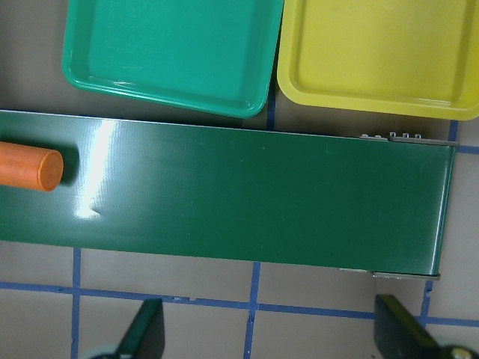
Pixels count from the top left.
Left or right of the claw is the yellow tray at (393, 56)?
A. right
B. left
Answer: A
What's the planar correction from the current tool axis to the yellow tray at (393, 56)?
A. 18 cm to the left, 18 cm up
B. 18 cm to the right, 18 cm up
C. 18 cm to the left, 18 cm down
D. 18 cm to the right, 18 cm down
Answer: B
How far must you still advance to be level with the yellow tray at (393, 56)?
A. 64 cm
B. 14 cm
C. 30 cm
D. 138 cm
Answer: C
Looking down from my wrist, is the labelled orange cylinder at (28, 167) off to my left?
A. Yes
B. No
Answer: A
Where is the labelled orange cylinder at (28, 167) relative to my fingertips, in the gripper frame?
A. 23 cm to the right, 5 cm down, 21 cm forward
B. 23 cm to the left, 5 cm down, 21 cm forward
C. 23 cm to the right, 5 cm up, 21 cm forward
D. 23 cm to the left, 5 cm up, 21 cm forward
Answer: D
